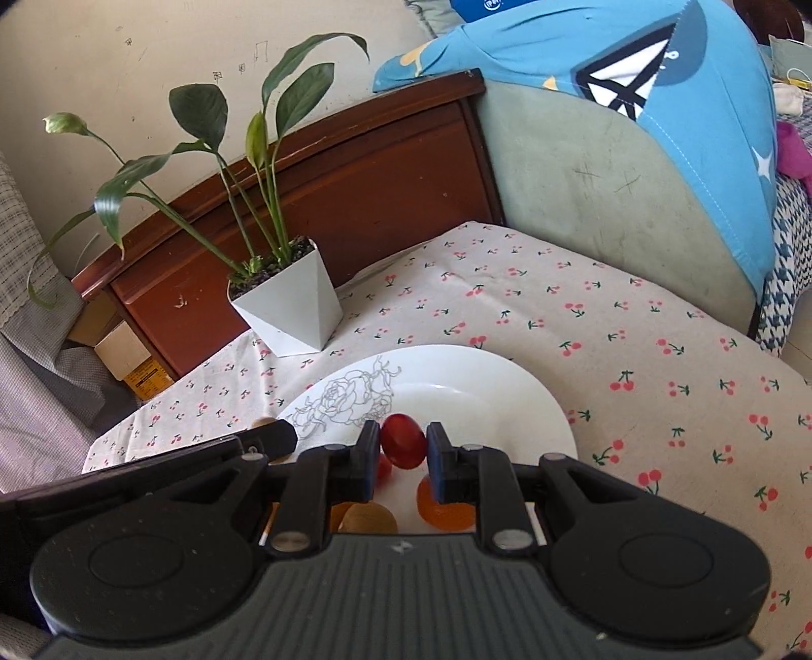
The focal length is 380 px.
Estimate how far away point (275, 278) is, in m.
0.289
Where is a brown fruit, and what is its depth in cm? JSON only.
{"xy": [362, 519], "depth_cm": 15.6}
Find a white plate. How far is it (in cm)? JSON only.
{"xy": [483, 397], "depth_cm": 21.5}
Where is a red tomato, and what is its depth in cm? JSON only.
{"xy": [404, 443], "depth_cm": 13.1}
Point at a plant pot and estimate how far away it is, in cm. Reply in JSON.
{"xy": [294, 312], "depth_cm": 30.9}
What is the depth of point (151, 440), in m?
0.317
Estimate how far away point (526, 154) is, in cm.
34.6
